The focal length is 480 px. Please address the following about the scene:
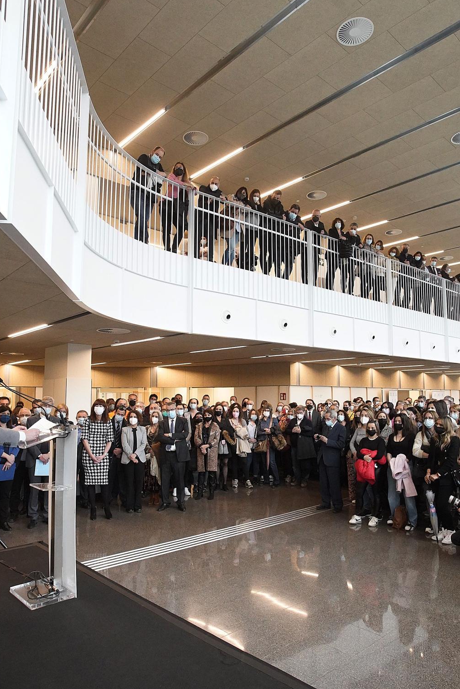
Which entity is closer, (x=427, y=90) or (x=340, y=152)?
(x=427, y=90)

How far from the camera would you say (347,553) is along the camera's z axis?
18.3 ft

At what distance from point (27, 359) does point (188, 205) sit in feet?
25.2

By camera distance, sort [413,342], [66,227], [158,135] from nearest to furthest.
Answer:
[66,227] < [158,135] < [413,342]

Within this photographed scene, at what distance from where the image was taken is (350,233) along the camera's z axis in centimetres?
1257

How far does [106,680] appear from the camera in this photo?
2.67 metres

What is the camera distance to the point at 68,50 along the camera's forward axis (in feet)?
16.5

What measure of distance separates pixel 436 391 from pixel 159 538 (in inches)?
715

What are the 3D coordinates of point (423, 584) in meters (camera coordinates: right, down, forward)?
(1.90, 2.36, 4.62)

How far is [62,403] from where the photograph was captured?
908 centimetres

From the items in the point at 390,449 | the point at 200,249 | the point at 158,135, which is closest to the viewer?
the point at 390,449

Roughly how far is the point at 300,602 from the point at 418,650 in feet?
3.59

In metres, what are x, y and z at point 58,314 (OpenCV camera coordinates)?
(-2.42, -0.41, 6.75)

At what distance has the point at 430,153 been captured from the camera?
36.6 feet

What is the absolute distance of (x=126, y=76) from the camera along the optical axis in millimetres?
8660

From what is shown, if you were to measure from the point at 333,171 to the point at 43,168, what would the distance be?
9.55m

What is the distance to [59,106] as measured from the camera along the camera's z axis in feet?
15.4

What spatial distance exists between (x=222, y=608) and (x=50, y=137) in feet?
14.5

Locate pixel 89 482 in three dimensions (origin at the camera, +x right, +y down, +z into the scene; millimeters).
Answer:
(-2159, 2116, 7269)

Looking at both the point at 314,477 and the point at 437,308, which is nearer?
the point at 314,477

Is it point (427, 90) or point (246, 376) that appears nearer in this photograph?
point (427, 90)

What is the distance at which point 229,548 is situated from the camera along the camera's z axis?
578 centimetres

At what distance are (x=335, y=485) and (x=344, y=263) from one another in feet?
20.4
